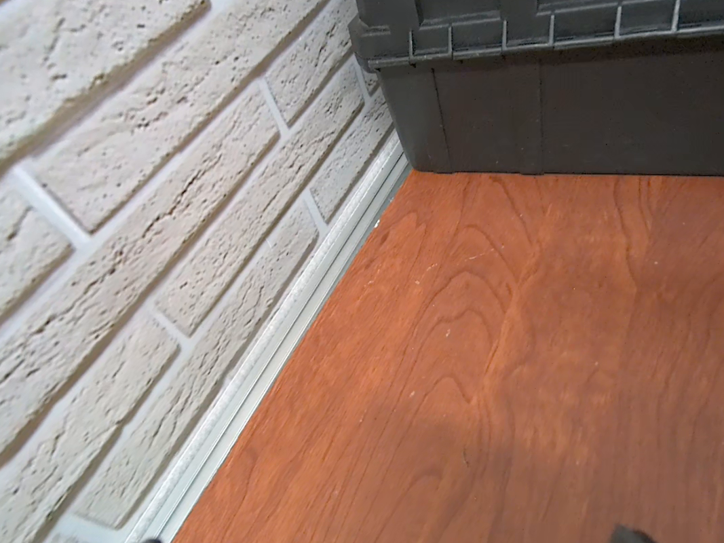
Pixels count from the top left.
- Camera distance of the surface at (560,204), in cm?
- 31.5 cm.
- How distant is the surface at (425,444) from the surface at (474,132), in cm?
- 21.0 cm.
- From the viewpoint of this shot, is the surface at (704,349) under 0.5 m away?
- Yep.
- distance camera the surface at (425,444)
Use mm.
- 244 mm.
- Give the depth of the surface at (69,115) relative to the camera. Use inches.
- 9.7 in.
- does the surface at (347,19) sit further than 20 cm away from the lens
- Yep.
